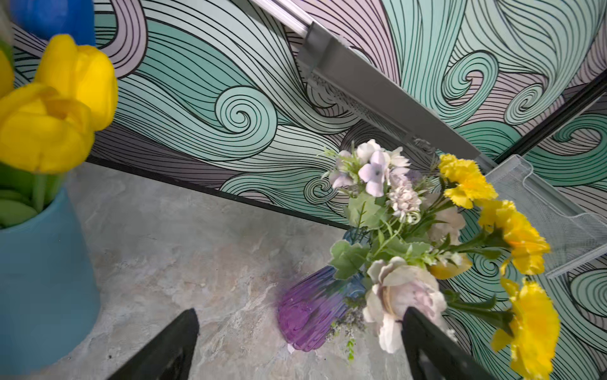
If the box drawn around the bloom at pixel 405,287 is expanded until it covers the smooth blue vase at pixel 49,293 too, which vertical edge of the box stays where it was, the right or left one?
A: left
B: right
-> B
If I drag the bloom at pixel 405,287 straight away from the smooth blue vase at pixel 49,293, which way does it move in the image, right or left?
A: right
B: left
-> A
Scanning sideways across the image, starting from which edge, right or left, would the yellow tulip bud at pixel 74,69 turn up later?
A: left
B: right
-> B
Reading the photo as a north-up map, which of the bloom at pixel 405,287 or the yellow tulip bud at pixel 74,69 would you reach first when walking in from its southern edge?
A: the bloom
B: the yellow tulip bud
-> A
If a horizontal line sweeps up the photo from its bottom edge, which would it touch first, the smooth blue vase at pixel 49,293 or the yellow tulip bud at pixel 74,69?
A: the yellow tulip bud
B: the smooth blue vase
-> B
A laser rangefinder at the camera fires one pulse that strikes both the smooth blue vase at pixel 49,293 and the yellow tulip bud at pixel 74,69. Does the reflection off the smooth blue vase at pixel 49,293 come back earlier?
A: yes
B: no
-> B
